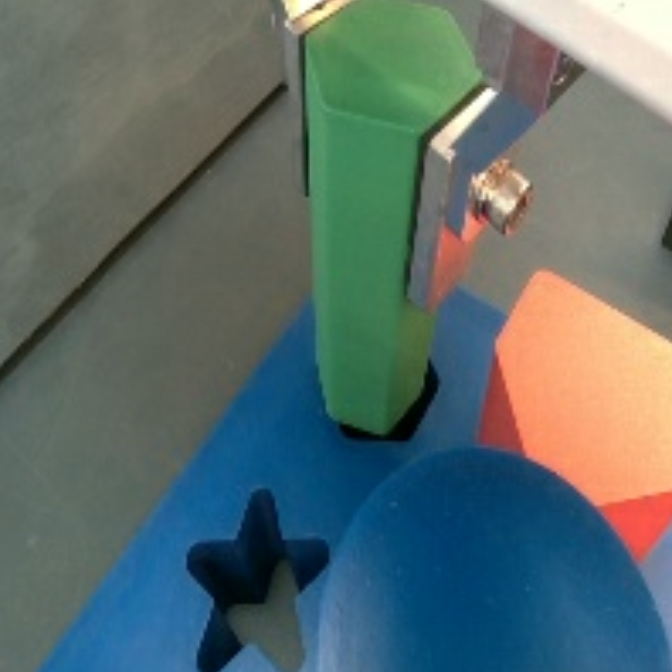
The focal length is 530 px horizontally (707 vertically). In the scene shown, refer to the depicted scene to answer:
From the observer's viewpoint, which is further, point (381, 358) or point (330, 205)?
point (381, 358)

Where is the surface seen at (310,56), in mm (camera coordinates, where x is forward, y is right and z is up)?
(127, -6, 51)

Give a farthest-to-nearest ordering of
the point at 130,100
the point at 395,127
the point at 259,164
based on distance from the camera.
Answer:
the point at 259,164 → the point at 130,100 → the point at 395,127

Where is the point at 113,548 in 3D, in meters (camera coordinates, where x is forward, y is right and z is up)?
(0.230, -0.095, -0.068)

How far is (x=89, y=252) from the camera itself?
11.78 inches

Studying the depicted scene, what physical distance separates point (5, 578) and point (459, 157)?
9.02 inches

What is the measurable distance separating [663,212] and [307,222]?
0.204 meters

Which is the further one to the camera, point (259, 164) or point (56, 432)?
point (259, 164)

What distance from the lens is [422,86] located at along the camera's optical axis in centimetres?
12.0

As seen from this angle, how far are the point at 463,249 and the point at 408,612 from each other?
9.0 centimetres

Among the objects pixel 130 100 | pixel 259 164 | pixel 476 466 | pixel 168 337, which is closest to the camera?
pixel 476 466

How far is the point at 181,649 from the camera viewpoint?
0.159 meters

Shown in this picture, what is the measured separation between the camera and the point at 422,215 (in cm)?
12.6

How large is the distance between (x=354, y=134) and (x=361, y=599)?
0.079 m

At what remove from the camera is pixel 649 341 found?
0.137 metres

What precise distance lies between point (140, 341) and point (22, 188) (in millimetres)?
88

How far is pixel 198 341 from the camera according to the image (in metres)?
0.279

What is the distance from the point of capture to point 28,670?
20.9cm

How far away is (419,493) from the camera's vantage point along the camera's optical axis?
0.228 feet

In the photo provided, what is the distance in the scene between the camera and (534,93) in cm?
9.7

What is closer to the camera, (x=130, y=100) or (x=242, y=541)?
(x=242, y=541)

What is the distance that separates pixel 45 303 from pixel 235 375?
0.111m

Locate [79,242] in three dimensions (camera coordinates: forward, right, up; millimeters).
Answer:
(296, -143, 39)
